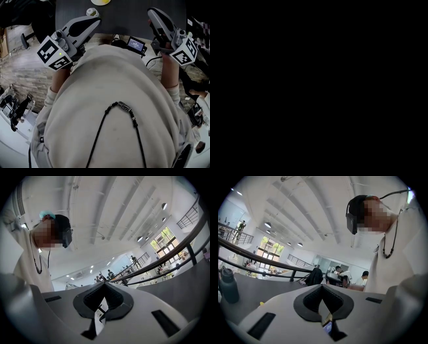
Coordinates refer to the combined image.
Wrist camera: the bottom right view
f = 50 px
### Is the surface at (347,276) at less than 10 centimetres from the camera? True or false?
False

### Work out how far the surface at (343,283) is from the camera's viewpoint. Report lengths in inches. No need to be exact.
11 inches

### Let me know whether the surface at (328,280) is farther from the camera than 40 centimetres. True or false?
False

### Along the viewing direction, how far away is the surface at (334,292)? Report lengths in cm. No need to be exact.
7 centimetres

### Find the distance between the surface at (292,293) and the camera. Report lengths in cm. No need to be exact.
7 centimetres

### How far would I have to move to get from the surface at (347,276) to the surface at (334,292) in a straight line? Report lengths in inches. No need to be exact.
10 inches

